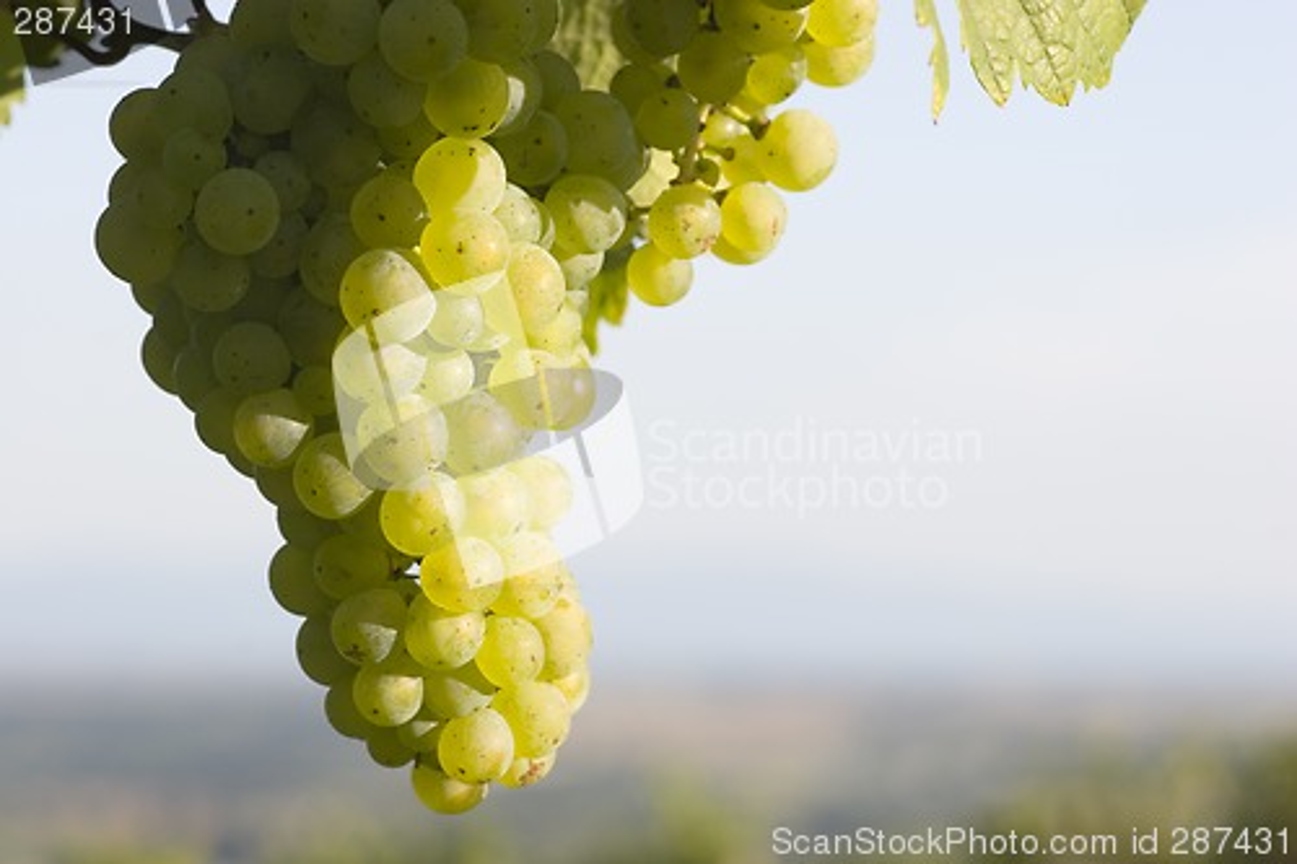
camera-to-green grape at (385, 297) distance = 14.0 inches.
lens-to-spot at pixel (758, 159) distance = 16.9 inches.
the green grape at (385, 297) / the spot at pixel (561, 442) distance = 1.8 inches.
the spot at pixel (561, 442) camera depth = 15.2 inches.
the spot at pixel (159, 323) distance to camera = 15.1 inches.
